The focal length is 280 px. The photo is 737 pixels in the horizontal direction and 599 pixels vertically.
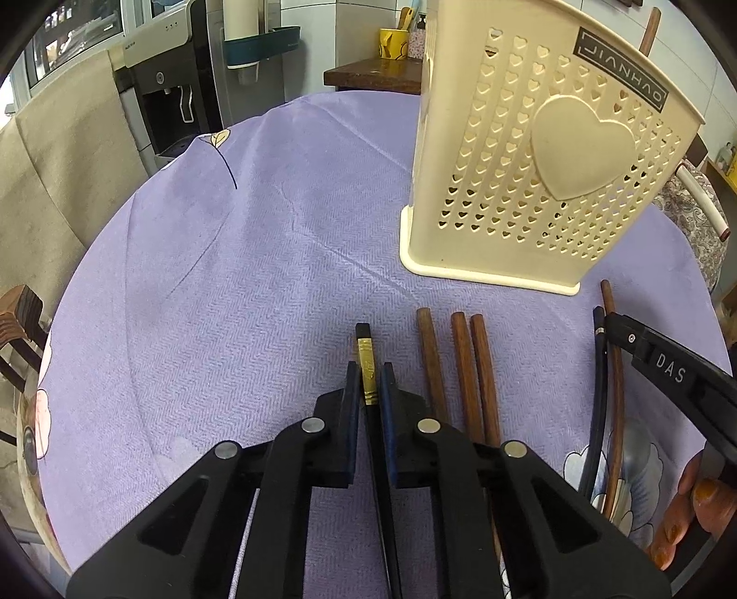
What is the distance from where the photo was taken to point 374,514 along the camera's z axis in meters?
0.093

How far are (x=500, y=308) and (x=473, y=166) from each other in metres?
0.085

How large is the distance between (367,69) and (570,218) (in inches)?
24.77

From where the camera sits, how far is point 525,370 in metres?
0.131

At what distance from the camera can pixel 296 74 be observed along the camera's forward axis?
55.7 centimetres

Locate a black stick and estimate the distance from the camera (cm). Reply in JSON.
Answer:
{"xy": [599, 392], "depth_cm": 11.9}

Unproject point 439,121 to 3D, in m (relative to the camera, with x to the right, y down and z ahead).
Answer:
(0.026, -0.066, 0.088)

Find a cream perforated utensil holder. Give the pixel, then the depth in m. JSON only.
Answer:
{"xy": [534, 152], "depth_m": 0.087}

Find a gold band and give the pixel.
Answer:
(366, 363)

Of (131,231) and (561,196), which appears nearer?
(561,196)

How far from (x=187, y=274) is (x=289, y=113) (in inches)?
9.45

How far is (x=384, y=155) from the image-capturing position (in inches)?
8.98

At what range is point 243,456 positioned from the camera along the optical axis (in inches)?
2.62

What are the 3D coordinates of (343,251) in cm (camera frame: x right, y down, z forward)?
(-1.5, -2.8, 16.7)

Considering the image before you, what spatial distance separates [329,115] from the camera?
0.892 feet

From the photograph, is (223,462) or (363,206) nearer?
(223,462)

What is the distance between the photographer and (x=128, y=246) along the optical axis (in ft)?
0.543

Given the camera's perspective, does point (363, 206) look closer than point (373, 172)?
Yes

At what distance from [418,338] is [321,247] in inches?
3.07

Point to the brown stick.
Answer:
(617, 366)

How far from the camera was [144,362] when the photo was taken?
0.121 meters
